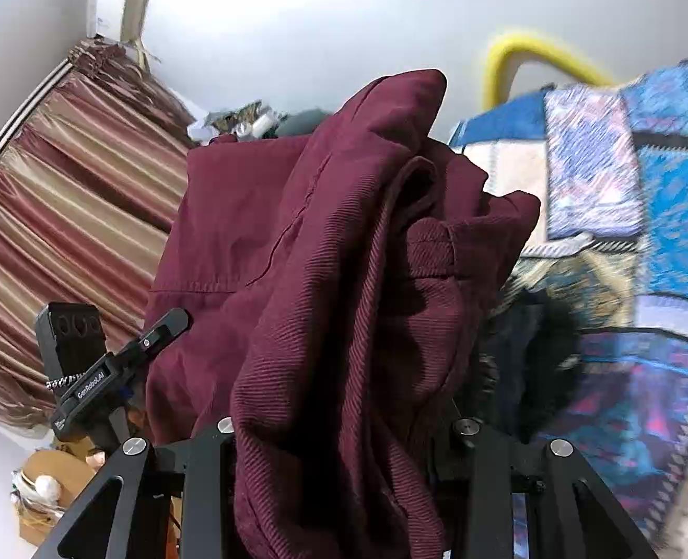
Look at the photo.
What's the straight distance from the spot at <94, 295> over to the spot at <574, 437> (m)? Use a full sentence.
The segment joining the spot at <94, 295> and the spot at <574, 437> has a length of 1.91 m.
4 m: is the spot at <139, 144> farther than that from the camera? Return a boolean.
False
Judge whether the spot at <131, 278> lies more than 2 m away from the camera. Return a boolean.
False
Not the pixel distance, the real one: how far is the spot at <131, 278> from the spot at <459, 20> (m)? Use a full sentence.
Between the spot at <131, 278> and the spot at <459, 20>, the distance is 1.93 m.
camera to the spot at <77, 228> distance pls
I need it in m. Use a full sentence.
The range from the camera to the spot at <77, 228> is 1.30 m.
What's the z-distance of the spot at <574, 437> from the camera (m)? Use a full sentence.
The depth of the spot at <574, 437> is 0.22 m.
Depth to the spot at <321, 263>, please. I need it in m. Use a full sentence.
In this image, the depth of the spot at <321, 263> is roughly 0.08 m.
How far off is the spot at <94, 295> from whoever took this picture (m)? Use a full sentence.
The camera sees the spot at <94, 295> at a depth of 1.34 m.
